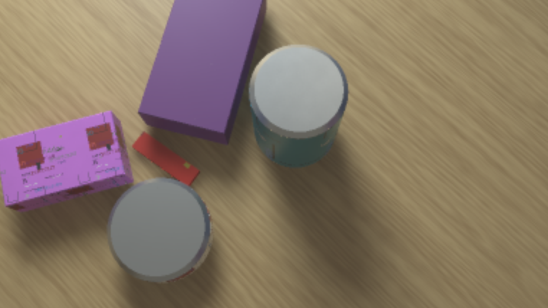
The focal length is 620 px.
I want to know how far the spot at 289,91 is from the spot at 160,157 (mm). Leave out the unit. 155
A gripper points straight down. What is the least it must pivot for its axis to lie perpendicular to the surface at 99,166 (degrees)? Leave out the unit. 0
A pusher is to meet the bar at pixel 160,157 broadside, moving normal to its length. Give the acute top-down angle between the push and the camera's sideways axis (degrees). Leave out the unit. 53
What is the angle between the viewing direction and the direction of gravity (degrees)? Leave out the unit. 13
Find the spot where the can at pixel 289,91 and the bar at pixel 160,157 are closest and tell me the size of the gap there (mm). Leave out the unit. 57
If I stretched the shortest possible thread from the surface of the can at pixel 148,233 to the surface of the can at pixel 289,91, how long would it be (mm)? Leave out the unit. 68
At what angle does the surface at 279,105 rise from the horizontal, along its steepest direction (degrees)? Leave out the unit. 0
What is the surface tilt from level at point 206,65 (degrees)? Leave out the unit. 0
